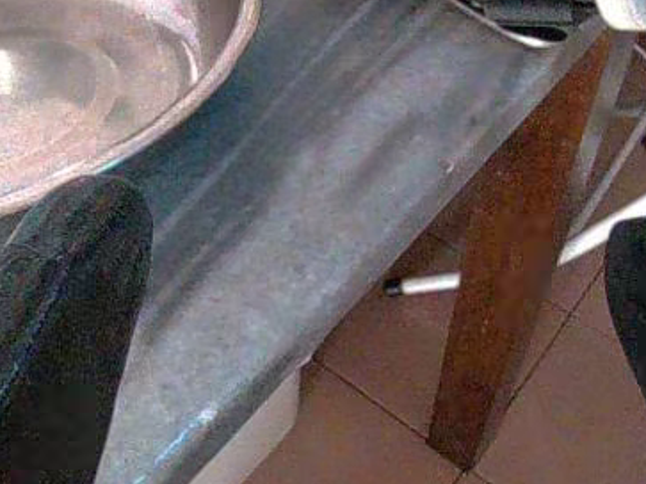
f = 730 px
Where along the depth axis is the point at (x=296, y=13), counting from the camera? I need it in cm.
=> Approx. 24.2 centimetres.
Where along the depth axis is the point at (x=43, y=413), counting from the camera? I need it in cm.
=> Approx. 6.8 centimetres.
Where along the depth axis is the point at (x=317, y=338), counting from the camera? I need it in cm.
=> Approx. 17.1 centimetres.
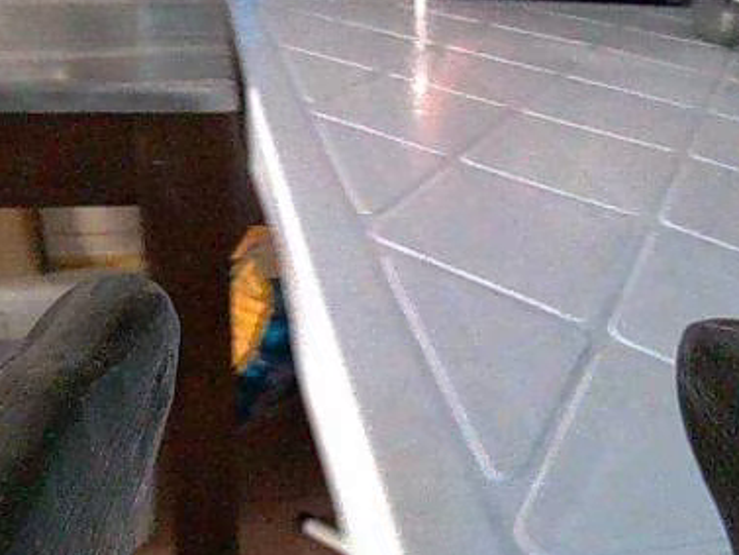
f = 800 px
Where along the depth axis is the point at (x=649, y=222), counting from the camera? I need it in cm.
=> Approx. 37.3 centimetres.
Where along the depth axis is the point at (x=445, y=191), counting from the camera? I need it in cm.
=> Approx. 39.0 centimetres.
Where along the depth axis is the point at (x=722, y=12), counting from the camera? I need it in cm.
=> Approx. 72.1 centimetres.
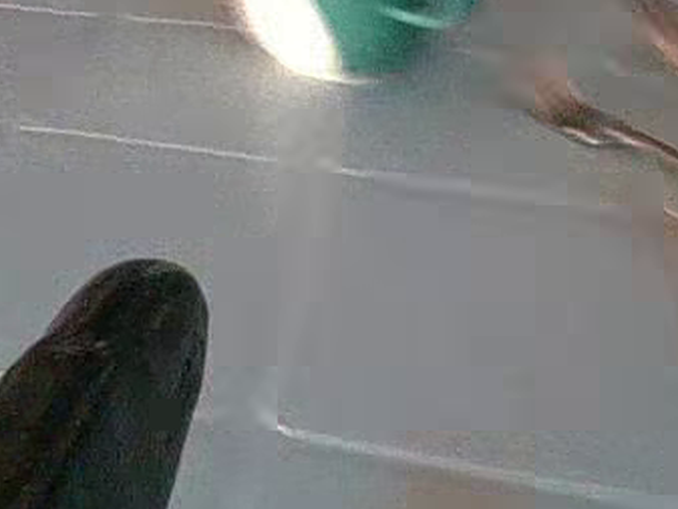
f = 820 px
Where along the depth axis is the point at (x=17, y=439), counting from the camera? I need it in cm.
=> Approx. 6.7 centimetres.
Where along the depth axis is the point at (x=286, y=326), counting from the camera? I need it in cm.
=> Approx. 20.7 centimetres.
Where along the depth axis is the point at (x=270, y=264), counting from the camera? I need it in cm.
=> Approx. 22.9 centimetres.
